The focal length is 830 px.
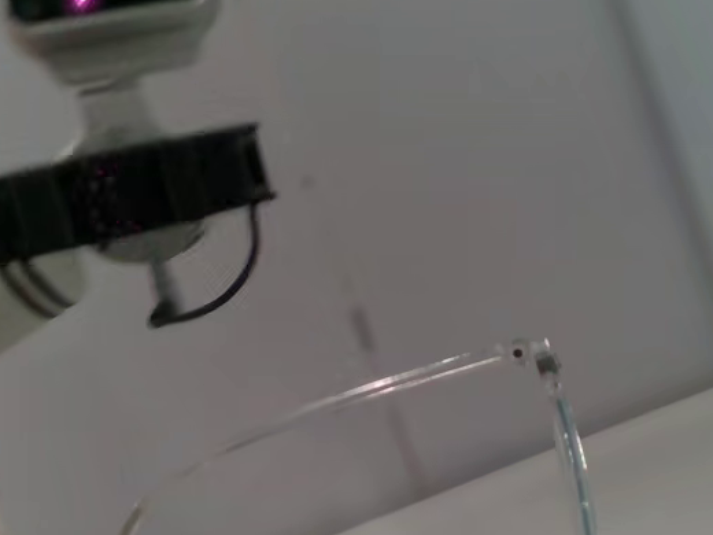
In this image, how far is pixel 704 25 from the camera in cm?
69.5

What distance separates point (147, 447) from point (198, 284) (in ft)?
0.51

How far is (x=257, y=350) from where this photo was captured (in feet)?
2.56

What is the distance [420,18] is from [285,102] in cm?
14.6

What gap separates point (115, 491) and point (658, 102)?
63.1cm

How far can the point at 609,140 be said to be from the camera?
80.1cm

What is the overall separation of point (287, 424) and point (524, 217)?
0.30 m

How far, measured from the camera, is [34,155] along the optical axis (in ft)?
2.38

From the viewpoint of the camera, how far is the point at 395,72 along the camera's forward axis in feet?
2.50

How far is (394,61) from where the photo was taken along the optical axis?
0.76m

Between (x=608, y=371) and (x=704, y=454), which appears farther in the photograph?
(x=608, y=371)

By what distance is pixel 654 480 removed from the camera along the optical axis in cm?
69.4

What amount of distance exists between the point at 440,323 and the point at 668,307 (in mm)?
236

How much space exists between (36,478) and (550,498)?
45.8 cm

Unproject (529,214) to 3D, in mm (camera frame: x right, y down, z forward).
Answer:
(169, -51, 800)

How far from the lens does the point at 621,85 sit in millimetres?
794

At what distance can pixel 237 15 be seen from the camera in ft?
2.41

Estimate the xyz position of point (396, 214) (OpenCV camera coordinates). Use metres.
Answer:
(0.038, -0.050, 0.782)

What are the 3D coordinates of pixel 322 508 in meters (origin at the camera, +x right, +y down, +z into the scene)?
(-0.032, 0.230, 0.806)
